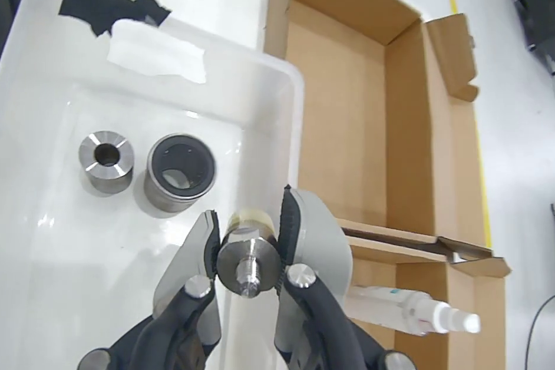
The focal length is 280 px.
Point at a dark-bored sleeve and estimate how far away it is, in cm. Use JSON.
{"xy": [181, 172], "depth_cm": 24.5}
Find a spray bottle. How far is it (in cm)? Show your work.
Pixel: (411, 314)
Edges: (408, 333), (416, 291)
Span in the image = √((416 − 408)² + (333 − 291)²) = 43 px
True span ≈ 4.0 cm
Distance = focal length × true span ÷ span in the image = 280 × 4.0 ÷ 43 = 26.0 cm
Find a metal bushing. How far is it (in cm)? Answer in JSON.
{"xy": [106, 161], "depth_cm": 22.2}
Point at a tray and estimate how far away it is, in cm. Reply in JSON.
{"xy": [293, 84], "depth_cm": 23.5}
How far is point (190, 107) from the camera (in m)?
0.29
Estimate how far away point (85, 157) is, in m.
0.20
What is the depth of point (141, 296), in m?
0.25
